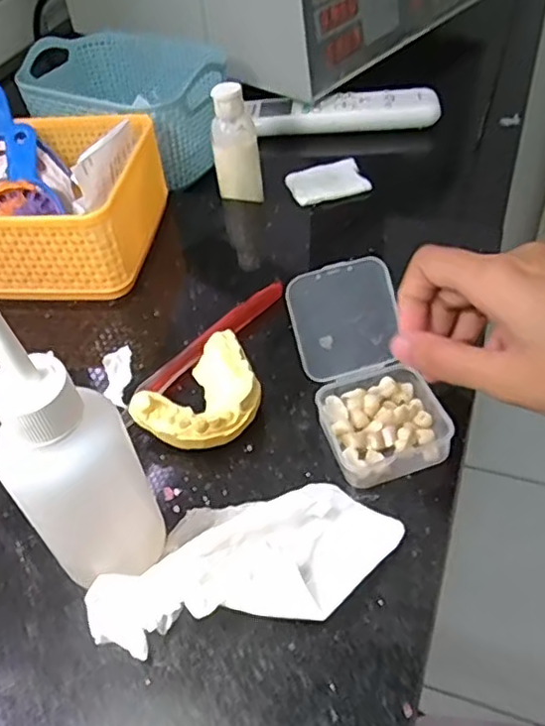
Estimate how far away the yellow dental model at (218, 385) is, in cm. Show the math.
Edges: (136, 424), (241, 345)
Physical span ≈ 6.8 cm
Span in the image = sqrt((241 - 136)^2 + (424 - 345)^2) = 131 px
Focal length ≈ 640 px
Depth = focal length * physical span / span in the image = 640 * 6.8 / 131 = 33.2 cm
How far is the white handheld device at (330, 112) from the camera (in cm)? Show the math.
Edges: (252, 119), (441, 106)
Physical span ≈ 17.0 cm
Span in the image = sqrt((441 - 252)^2 + (119 - 106)^2) = 189 px
Depth = focal length * physical span / span in the image = 640 * 17.0 / 189 = 57.6 cm
